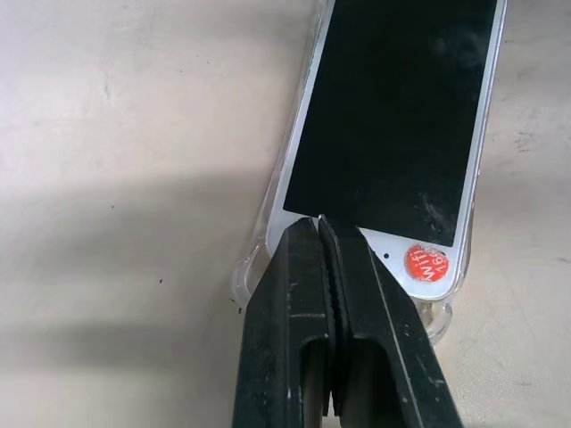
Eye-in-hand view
Looking through the camera, the orange sticker located at x=428, y=263 is about 0.09 m away.
The camera depth at the spot at x=195, y=94 is 0.12 m.
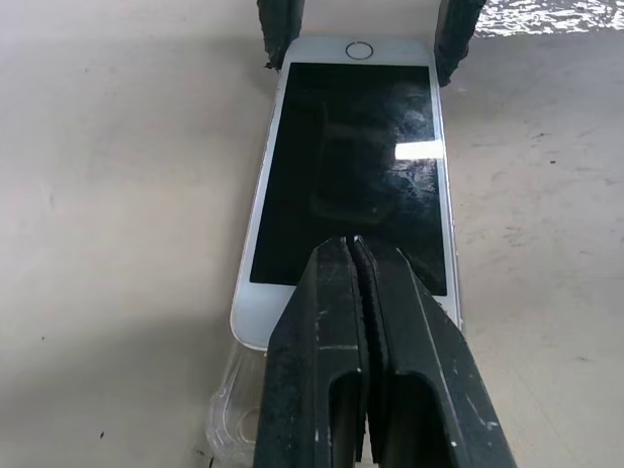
Looking through the camera, the spot at x=36, y=225 is about 0.13 m away.
The camera depth at the dark screen located at x=344, y=161 is 0.12 m.
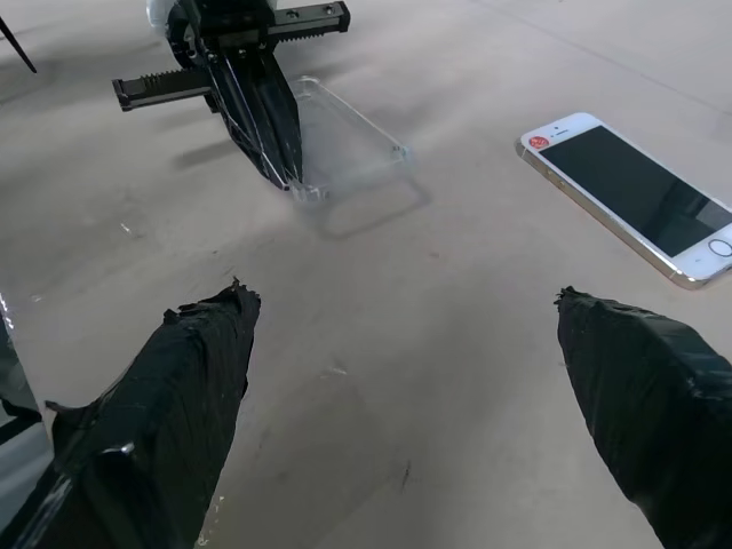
Looking through the camera, the spot at x=236, y=335 is about 0.09 m away.
The camera depth at the spot at x=405, y=523 is 0.14 m.
